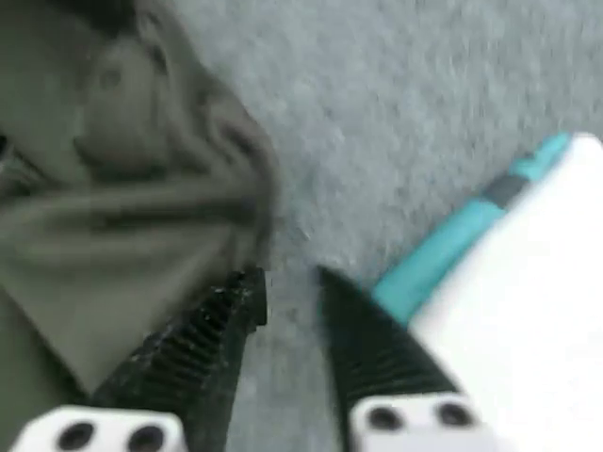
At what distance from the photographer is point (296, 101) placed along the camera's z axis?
17.1 centimetres

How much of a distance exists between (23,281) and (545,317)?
18.7cm

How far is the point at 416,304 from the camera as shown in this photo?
0.174m

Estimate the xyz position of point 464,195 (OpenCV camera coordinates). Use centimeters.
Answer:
(7.8, -1.1, 19.8)

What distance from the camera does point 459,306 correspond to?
0.162m

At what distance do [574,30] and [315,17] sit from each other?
13.6 centimetres

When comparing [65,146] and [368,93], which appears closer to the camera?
[65,146]

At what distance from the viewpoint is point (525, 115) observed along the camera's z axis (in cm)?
20.4

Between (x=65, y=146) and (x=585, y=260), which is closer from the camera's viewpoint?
(x=65, y=146)

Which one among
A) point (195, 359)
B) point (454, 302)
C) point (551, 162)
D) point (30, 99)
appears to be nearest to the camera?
point (195, 359)

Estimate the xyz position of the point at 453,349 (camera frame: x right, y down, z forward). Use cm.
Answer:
(5.7, 4.7, 15.6)

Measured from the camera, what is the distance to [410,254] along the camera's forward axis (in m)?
0.187

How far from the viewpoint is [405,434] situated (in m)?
0.072

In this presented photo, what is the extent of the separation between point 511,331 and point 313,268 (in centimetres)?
8.0

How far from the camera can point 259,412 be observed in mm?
178

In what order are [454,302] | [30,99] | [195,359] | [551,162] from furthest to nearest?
1. [551,162]
2. [454,302]
3. [30,99]
4. [195,359]

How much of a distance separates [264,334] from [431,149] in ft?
0.356

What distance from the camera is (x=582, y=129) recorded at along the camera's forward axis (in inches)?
8.51

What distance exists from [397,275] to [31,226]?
136mm

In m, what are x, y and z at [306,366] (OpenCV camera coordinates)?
(0.004, 0.062, 0.182)

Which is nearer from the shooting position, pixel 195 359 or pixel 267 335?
pixel 195 359

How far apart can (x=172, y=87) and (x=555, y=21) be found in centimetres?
18.5

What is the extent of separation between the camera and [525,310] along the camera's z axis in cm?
16.6
